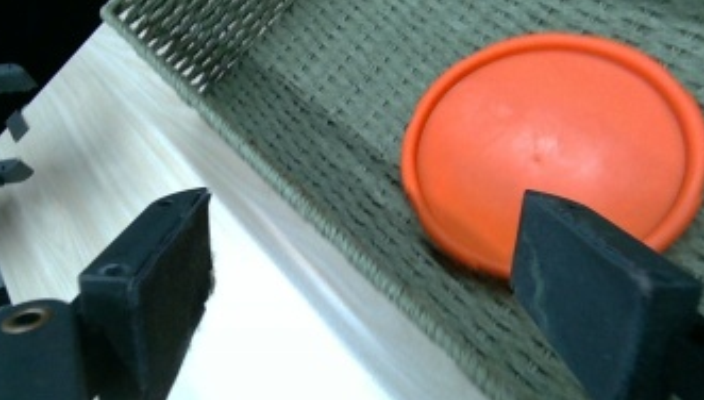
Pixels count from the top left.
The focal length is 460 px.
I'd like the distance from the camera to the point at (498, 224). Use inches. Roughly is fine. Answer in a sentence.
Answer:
The camera sees the point at (498, 224) at a depth of 10 inches.
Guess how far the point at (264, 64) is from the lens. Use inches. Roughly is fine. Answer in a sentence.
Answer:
In this image, the depth of the point at (264, 64) is roughly 15 inches.
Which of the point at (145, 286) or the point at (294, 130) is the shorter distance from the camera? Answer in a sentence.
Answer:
Between the point at (145, 286) and the point at (294, 130), the one more in the foreground is the point at (145, 286).
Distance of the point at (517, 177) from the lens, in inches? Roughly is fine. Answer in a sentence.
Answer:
From the viewpoint of this photo, the point at (517, 177) is 10 inches away.
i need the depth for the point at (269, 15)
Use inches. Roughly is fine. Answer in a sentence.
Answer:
The z-distance from the camera to the point at (269, 15) is 15 inches.
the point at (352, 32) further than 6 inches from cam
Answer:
yes
